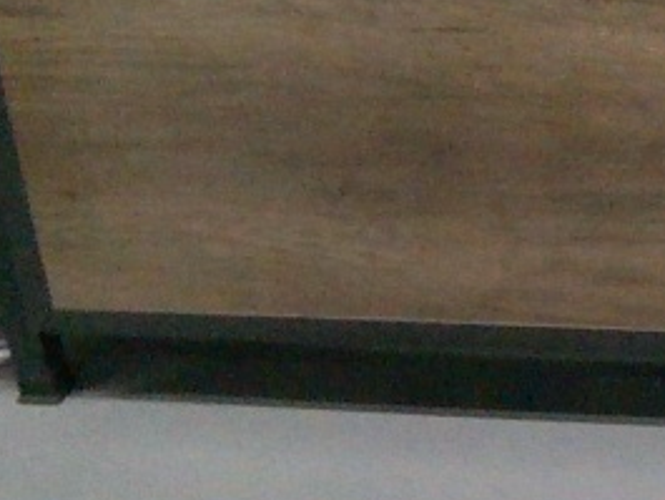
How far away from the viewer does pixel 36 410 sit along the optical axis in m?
1.188

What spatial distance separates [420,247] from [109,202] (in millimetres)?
305

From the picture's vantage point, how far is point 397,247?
973 millimetres

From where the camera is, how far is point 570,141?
88.8 cm

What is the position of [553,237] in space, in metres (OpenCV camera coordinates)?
(0.206, -0.013, 0.928)

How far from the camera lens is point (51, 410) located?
1.185 m

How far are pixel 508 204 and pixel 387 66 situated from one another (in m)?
0.163

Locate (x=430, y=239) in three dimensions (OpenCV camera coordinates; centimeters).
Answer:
(9.4, -0.9, 96.0)

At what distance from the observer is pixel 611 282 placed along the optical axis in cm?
93.1

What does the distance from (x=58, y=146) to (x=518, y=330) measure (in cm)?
46.9

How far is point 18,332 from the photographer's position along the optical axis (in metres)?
1.125

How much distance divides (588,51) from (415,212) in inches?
8.53

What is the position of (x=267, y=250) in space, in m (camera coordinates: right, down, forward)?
(-0.061, 0.002, 1.007)

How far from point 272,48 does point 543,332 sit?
36.3cm

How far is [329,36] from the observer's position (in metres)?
0.904

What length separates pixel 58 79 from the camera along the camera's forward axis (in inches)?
38.85

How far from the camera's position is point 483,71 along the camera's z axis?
0.883m

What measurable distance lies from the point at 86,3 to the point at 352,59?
0.774ft
